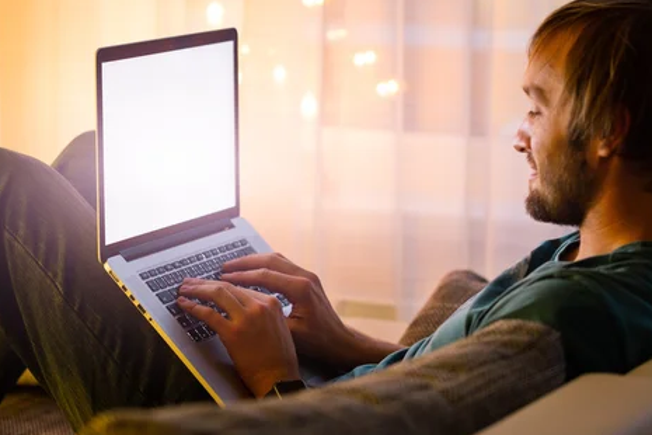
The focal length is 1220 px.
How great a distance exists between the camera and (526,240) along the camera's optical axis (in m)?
2.98

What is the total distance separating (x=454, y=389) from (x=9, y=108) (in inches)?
98.6

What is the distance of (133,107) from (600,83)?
2.33 feet

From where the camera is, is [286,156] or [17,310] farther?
[286,156]

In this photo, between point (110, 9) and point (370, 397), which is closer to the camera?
point (370, 397)

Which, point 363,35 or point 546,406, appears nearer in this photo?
point 546,406

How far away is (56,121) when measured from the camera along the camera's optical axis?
327 cm

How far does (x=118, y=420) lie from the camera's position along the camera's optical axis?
82 cm

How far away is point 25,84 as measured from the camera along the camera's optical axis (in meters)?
3.27

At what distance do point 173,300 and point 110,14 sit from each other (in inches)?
62.5

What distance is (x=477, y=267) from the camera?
3028 millimetres

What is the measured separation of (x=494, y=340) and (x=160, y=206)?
860mm

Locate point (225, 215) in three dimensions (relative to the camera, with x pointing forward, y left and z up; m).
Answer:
(2.05, 0.17, 0.00)

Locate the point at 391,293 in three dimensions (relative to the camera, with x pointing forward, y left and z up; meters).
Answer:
(3.09, -0.17, -0.19)

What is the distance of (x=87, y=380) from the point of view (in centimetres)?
167

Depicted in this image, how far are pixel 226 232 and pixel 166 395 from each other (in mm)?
420

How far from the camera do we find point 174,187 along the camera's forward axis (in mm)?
1931

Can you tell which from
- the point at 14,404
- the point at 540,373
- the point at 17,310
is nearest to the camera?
the point at 540,373

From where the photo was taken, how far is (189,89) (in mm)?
1944

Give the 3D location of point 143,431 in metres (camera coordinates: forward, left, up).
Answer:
(0.81, 0.12, -0.14)

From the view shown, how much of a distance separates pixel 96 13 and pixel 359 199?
0.84 meters

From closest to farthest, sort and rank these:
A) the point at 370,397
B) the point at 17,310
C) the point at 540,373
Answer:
the point at 370,397, the point at 540,373, the point at 17,310

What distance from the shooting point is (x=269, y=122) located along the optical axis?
309 centimetres
